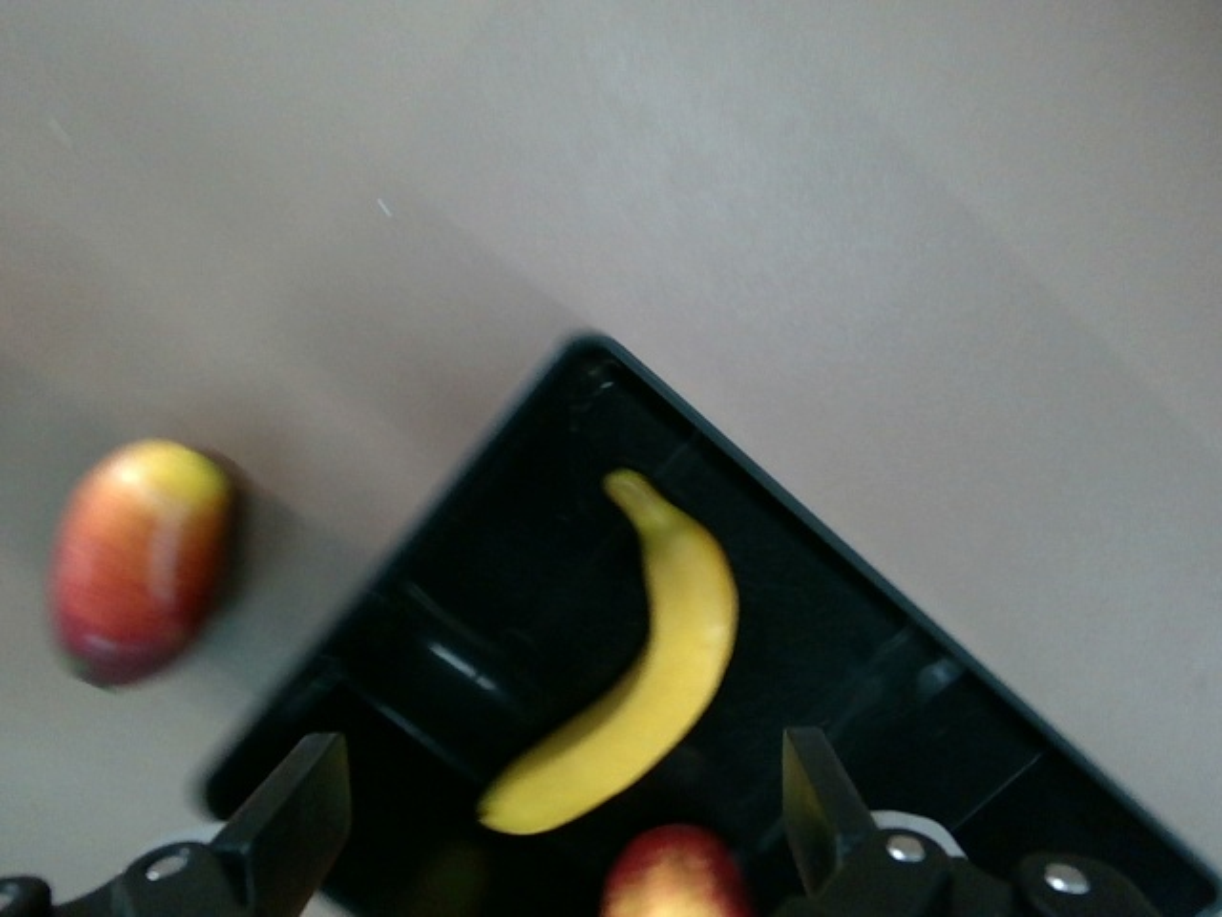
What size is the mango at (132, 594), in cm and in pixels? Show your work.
True size ≈ 11.3 cm
Endpoints: (110, 683), (170, 443)
Size in pixels = sqrt((170 - 110)^2 + (683 - 443)^2) = 247 px
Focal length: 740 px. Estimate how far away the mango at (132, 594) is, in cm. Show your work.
Depth = focal length * true size / size in pixels = 740 * 11.3 / 247 = 33.9 cm
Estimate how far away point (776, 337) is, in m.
0.334
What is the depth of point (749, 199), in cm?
32.0
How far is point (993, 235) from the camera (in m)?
0.319
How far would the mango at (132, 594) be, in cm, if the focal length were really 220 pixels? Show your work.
Depth = focal length * true size / size in pixels = 220 * 11.3 / 247 = 10.1 cm
